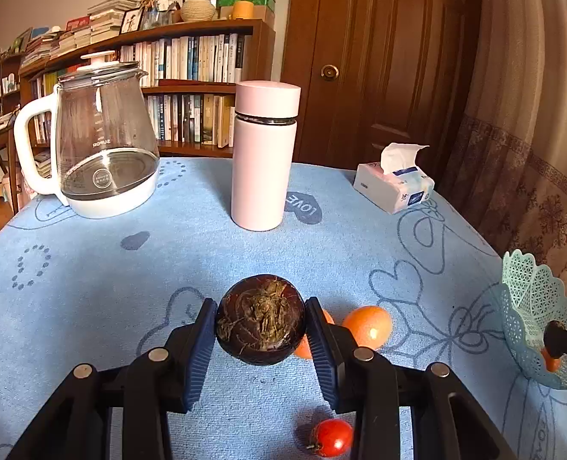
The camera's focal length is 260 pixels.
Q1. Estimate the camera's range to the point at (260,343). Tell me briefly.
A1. Around 98mm.

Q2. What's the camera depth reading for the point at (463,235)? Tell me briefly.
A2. Depth: 367mm.

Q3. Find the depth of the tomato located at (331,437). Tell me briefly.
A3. Somewhere near 117mm.

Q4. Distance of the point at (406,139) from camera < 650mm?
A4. No.

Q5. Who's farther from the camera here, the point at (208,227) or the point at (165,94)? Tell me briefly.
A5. I think the point at (165,94).

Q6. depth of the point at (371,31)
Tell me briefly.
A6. Approximately 803mm.

